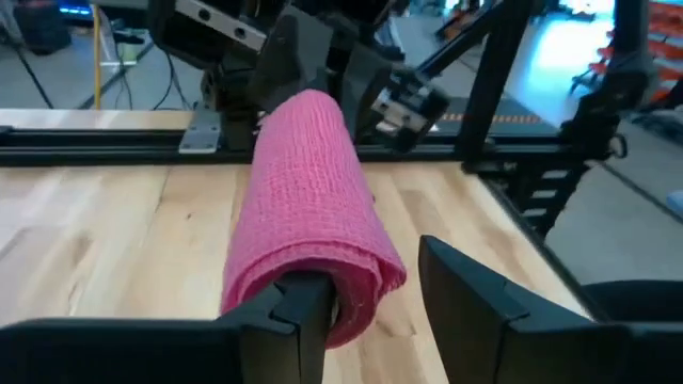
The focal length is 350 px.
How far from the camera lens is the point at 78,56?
11.163 ft

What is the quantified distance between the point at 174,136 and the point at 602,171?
9.171 ft

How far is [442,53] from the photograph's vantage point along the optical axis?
468mm

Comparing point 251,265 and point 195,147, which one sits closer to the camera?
point 251,265

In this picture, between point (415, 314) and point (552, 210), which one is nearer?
point (415, 314)

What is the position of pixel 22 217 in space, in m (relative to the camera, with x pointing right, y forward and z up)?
(-0.363, 0.387, -0.025)

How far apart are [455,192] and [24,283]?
503mm

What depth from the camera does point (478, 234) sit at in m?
0.432

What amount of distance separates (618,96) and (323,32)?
1.862 feet

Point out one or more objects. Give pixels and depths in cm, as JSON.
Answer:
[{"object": "pink bandage roll", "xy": [310, 203], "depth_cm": 9.2}]

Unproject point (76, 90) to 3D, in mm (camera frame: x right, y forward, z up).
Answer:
(-2173, 2773, 853)

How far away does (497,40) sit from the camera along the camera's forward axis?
45.8 cm

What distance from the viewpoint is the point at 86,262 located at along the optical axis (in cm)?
34.3

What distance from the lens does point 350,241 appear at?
0.083m

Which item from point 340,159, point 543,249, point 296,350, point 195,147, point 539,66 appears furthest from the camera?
point 539,66

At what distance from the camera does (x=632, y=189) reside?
7.302 ft

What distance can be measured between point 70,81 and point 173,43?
11.801 ft

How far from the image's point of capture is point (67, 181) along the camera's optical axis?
1.449 feet
